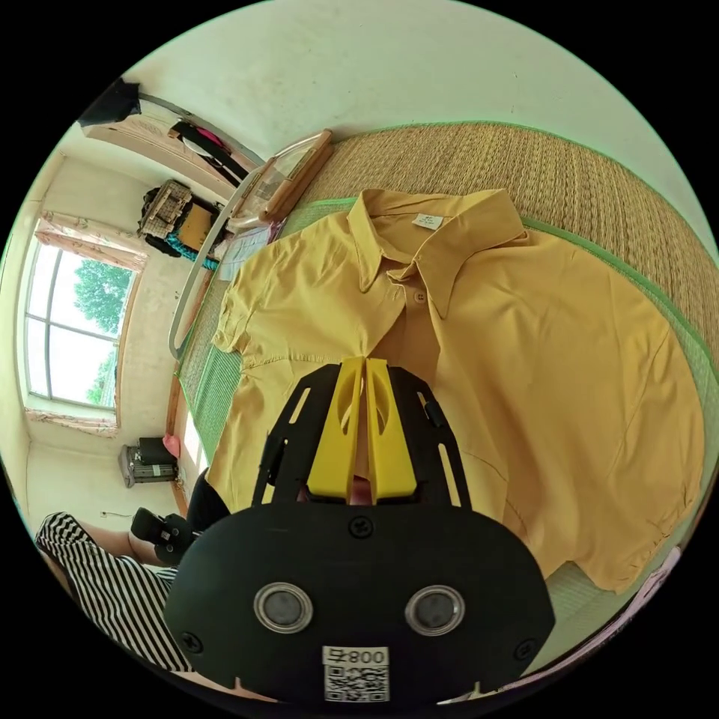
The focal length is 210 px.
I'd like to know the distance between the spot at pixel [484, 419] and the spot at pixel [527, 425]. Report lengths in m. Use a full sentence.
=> The 3D distance between the spot at pixel [484, 419] and the spot at pixel [527, 425] comes to 0.048 m.
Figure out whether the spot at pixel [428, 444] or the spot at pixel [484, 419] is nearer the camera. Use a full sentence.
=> Of the spot at pixel [484, 419] and the spot at pixel [428, 444], the lower depth value goes to the spot at pixel [428, 444].
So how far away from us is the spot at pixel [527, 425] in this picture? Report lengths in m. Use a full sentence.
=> From the lens, the spot at pixel [527, 425] is about 0.149 m away.
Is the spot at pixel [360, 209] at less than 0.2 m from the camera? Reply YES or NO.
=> NO.
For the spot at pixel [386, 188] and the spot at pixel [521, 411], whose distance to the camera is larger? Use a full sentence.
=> Of the pair the spot at pixel [386, 188] and the spot at pixel [521, 411], the one farther out is the spot at pixel [386, 188].
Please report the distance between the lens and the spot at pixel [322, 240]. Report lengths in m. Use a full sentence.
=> From the lens, the spot at pixel [322, 240] is about 0.331 m away.
